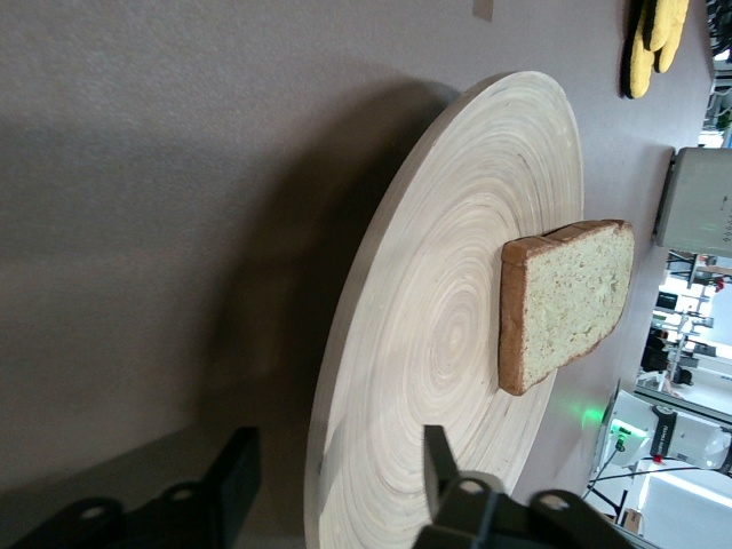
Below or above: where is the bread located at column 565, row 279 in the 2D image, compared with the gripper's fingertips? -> above
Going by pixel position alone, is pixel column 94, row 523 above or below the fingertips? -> below
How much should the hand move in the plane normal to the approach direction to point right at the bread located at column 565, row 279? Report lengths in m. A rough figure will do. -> right 0.15 and up 0.05
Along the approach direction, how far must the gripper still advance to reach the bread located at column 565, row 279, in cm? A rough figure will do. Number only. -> 16
